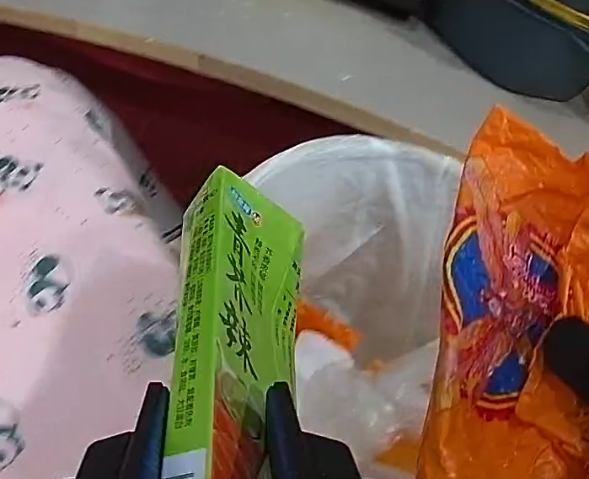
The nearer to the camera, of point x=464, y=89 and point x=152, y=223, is point x=152, y=223.
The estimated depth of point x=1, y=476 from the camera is 6.6 inches.
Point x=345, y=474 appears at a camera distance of 3.4 inches.
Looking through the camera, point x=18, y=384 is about 7.8 inches away.
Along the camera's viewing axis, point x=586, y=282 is 6.2 inches out.
